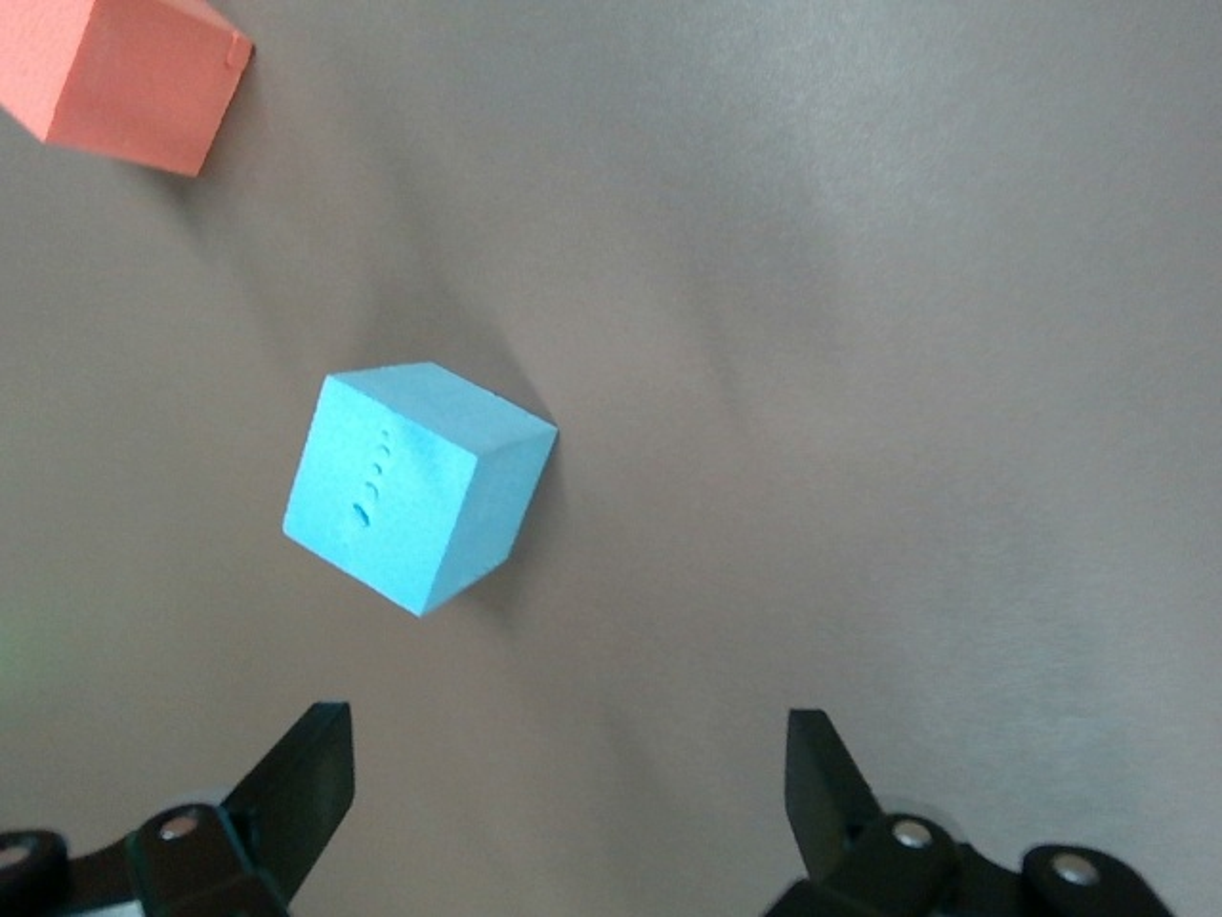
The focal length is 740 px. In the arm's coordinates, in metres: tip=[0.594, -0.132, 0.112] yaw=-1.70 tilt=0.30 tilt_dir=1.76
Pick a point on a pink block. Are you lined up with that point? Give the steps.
Pink block: at (111, 77)
Where the gripper would land: (679, 577)
Error right in the image ≈ -0.186 m
Error up in the image ≈ 0.181 m
Image right, in the arm's axes = (cos(yaw), sin(yaw)) = (cos(-1.70), sin(-1.70)) = (-0.129, -0.992)
Image up, in the arm's axes = (-sin(yaw), cos(yaw)) = (0.992, -0.129)
Move = error right * image right + error up * image up = -0.186 * (-0.129, -0.992) + 0.181 * (0.992, -0.129) = (0.204, 0.161) m
Target = tip + move = (0.594, -0.132) + (0.204, 0.161) = (0.798, 0.029) m
Distance to move = sqrt(0.204^2 + 0.161^2) = 0.260 m
Lined up (within 0.02 m)? 0.260 >= 0.02, so no
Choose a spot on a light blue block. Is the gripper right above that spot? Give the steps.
Light blue block: at (422, 467)
Where the gripper would land: (679, 577)
Error right in the image ≈ -0.066 m
Error up in the image ≈ 0.051 m
Image right, in the arm's axes = (cos(yaw), sin(yaw)) = (cos(-1.70), sin(-1.70)) = (-0.129, -0.992)
Image up, in the arm's axes = (-sin(yaw), cos(yaw)) = (0.992, -0.129)
Move = error right * image right + error up * image up = -0.066 * (-0.129, -0.992) + 0.051 * (0.992, -0.129) = (0.059, 0.059) m
Target = tip + move = (0.594, -0.132) + (0.059, 0.059) = (0.653, -0.073) m
Distance to move = sqrt(0.059^2 + 0.059^2) = 0.083 m
Lined up (within 0.02 m)? 0.083 >= 0.02, so no
